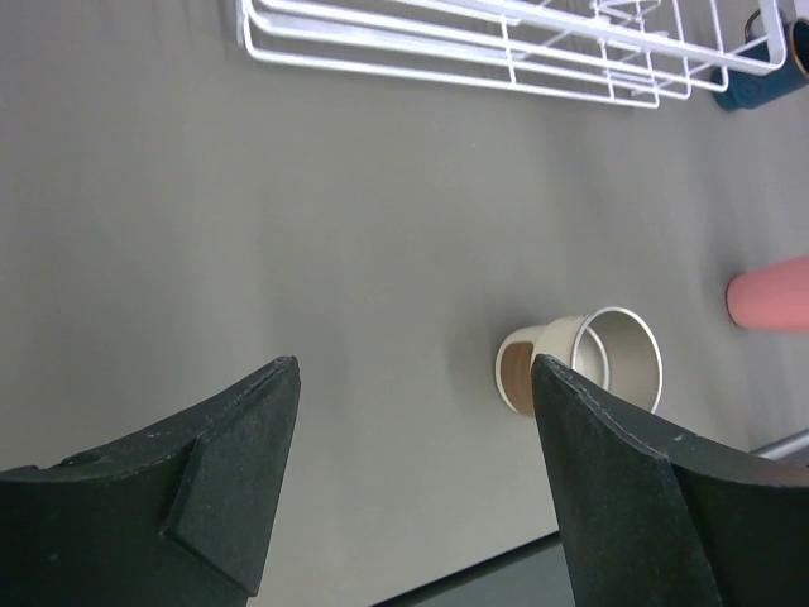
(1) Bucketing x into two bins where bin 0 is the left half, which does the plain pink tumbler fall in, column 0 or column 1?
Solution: Column 1.
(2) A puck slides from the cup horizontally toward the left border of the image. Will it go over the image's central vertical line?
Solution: Yes.
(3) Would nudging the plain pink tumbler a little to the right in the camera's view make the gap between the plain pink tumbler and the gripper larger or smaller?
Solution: Larger.
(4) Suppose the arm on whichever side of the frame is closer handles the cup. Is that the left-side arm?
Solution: No.
